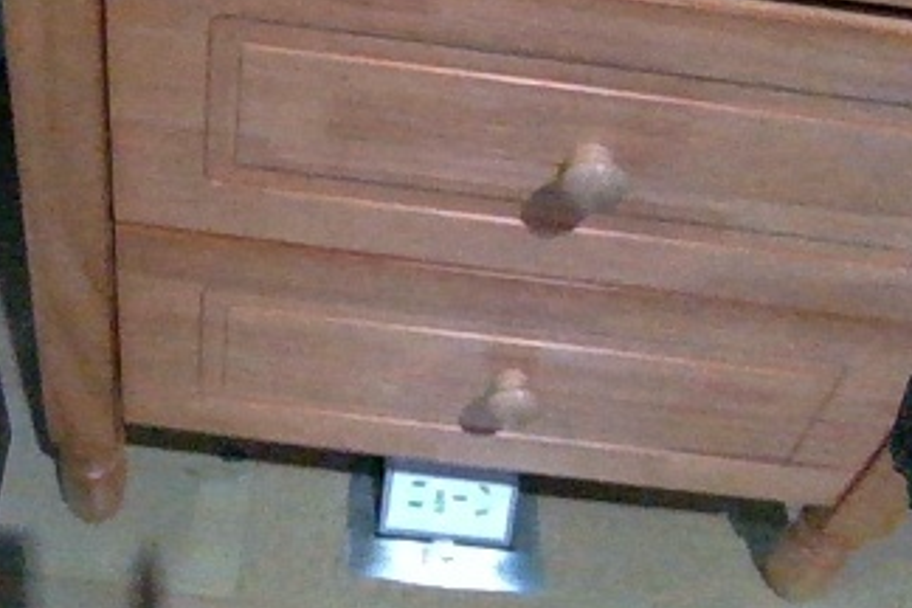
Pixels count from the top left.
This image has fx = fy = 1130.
Prompt: gripper has to go left to reach the round wooden knob seen at 508,403? (Y/N)
Response: N.

Prompt: Could you estimate how far the drawer seen at 322,94 is from the camera?
Response: The depth is 0.409 meters.

Prompt: Tell me how much farther the gripper must advance to line up with the round wooden knob seen at 508,403.
Response: I'd say 0.308 meters.

Prompt: Relative to the gripper, how far over to the left or right is the drawer seen at 322,94?
Response: Estimate: 0.018 meters left.

